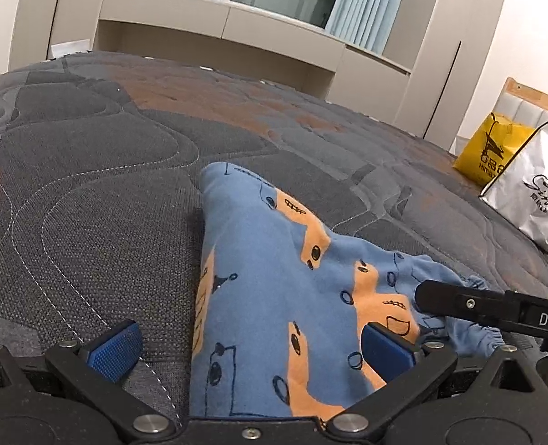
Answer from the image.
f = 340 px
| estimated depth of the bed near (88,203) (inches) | 9.2 |
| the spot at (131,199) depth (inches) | 10.1 |
